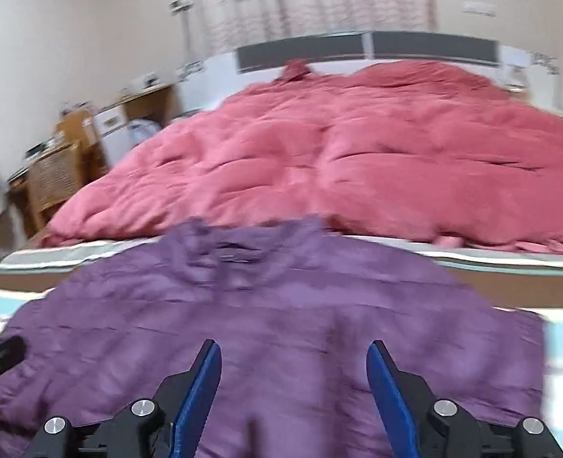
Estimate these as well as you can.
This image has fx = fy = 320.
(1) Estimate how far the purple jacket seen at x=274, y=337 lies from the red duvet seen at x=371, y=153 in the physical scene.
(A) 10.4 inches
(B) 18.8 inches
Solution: (B)
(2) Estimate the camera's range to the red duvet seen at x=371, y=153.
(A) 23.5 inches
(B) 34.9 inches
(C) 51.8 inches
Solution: (A)
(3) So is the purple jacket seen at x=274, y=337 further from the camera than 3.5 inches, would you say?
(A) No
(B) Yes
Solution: (B)
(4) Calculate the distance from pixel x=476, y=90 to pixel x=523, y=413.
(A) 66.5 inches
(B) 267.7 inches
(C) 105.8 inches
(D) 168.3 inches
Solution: (A)
